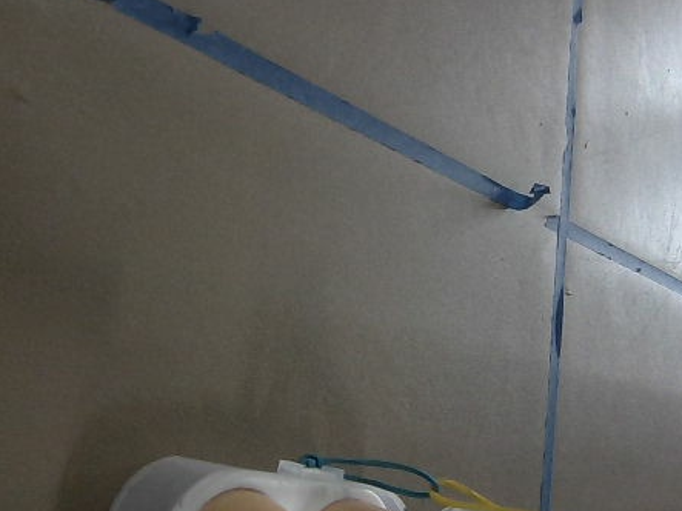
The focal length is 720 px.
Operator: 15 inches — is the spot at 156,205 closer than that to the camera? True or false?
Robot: True.
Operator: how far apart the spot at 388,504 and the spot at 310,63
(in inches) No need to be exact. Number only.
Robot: 6
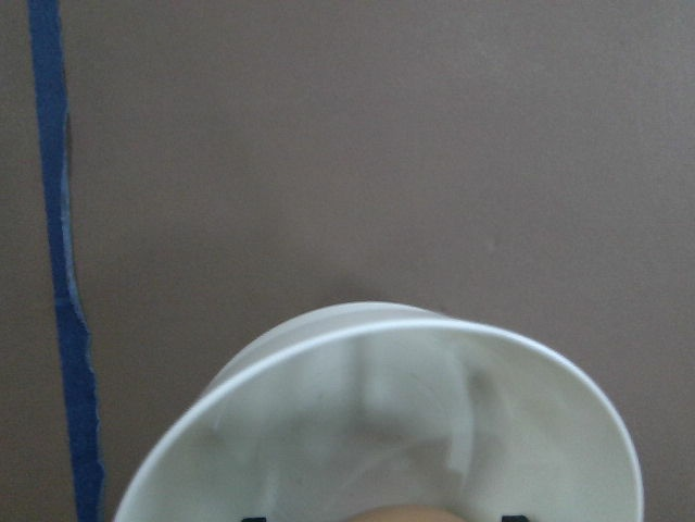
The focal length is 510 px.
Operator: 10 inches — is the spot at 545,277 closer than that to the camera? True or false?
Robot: True.
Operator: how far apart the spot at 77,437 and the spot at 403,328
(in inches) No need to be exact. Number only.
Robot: 4
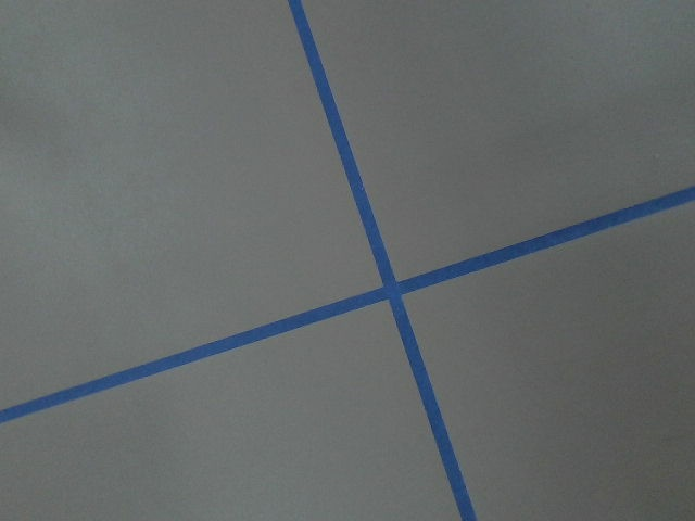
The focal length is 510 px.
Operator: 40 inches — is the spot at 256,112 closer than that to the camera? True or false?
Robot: True.
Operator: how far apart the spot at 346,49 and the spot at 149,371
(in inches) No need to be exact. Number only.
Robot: 12
